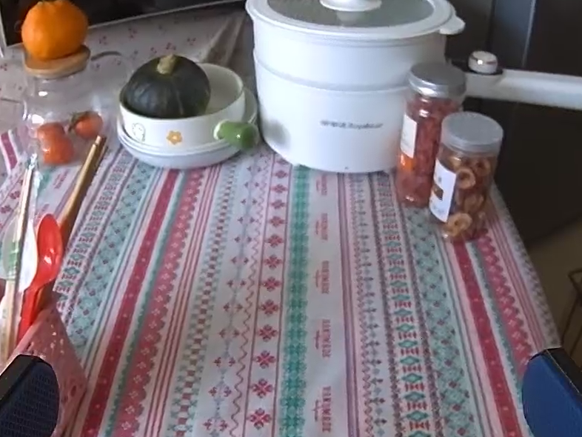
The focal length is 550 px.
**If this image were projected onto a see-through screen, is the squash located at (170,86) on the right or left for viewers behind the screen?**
right

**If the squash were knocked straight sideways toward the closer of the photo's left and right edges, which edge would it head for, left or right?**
left

